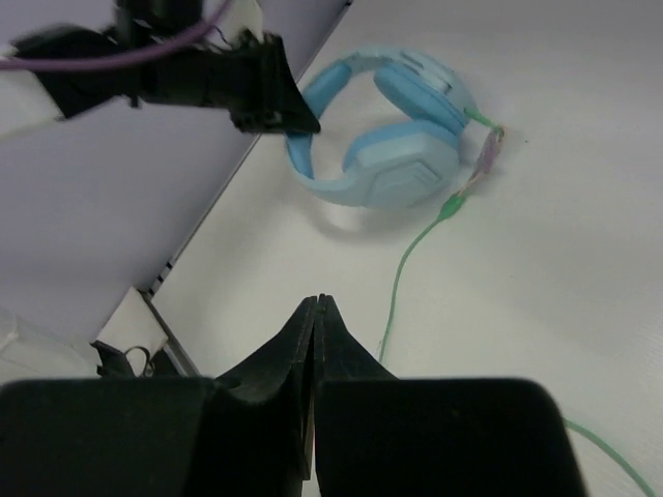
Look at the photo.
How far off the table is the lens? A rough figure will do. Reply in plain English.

It's 385 millimetres up.

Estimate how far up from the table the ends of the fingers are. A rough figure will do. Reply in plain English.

The drop is 271 millimetres.

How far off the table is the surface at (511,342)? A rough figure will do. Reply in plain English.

Its height is 0 millimetres.

